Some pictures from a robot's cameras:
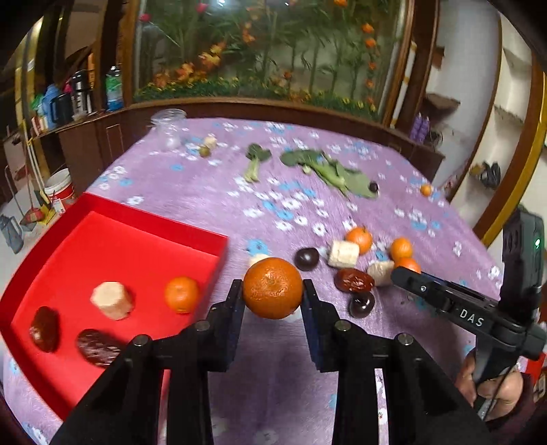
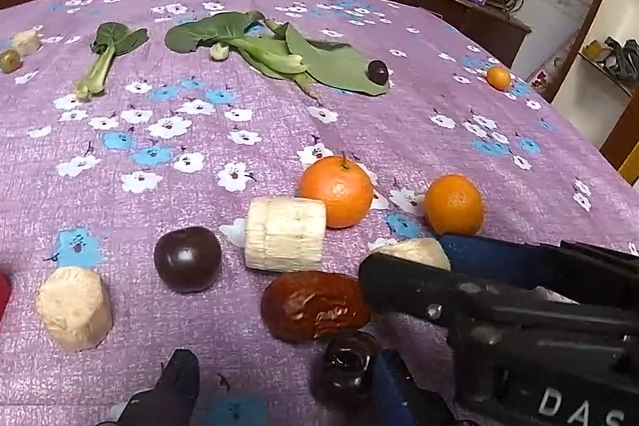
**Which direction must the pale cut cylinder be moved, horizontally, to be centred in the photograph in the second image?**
right

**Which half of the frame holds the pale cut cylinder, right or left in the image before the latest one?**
left

